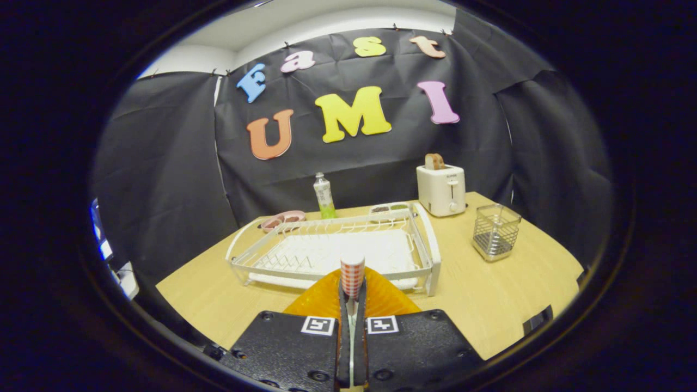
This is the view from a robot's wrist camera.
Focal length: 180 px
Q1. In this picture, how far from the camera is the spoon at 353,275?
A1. 9.8 cm

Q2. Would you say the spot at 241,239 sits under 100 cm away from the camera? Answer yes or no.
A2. yes

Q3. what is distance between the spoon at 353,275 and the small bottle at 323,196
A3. 55.2 cm

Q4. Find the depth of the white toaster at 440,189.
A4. 51.2 cm

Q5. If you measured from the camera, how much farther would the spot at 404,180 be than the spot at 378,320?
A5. 77.7 cm

